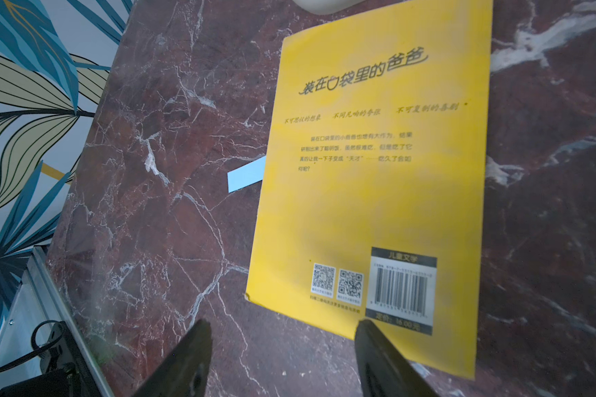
Q1. I need the pale blue sticky note at the yellow book. Do I move it left or right in the picture?
A1. Right.

Q2. Quick one: is the yellow book farther from the lens than the pale blue sticky note, or closer?
A2. Closer.

Q3. Up or down: where is the yellow book in the image relative to the pale blue sticky note?
A3. Down.

